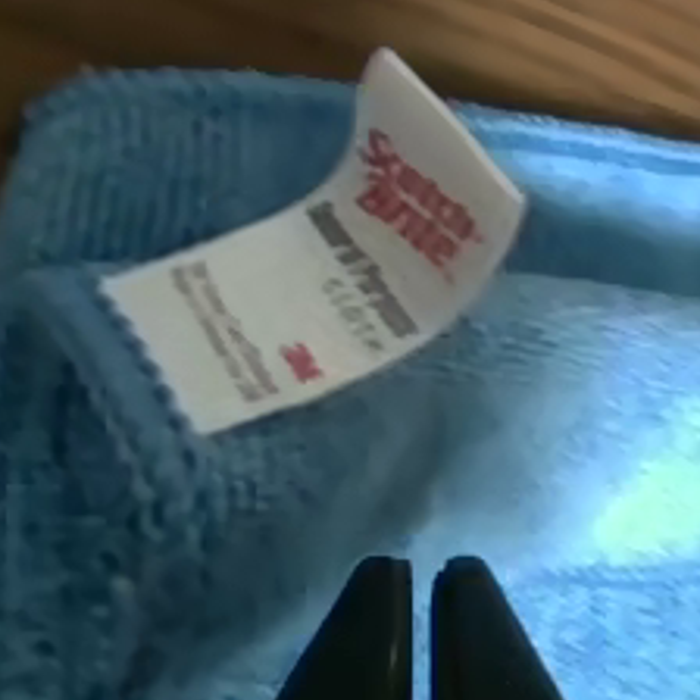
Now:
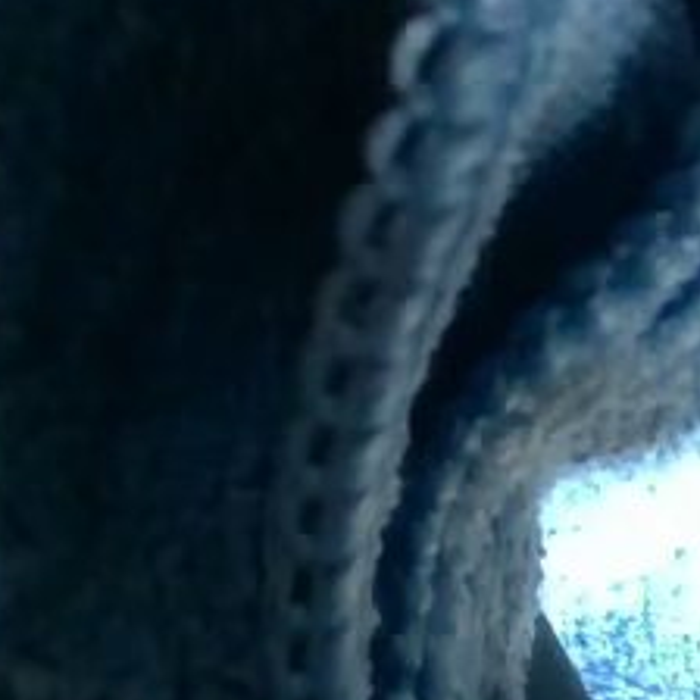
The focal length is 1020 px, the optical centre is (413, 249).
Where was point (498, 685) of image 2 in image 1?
on the gripper
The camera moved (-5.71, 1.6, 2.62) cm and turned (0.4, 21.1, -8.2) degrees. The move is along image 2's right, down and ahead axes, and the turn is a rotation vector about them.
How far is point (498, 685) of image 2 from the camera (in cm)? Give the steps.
Same point in image 1: it moves with the camera, so can't triangulate
Depth by eye ~ 6.7 cm
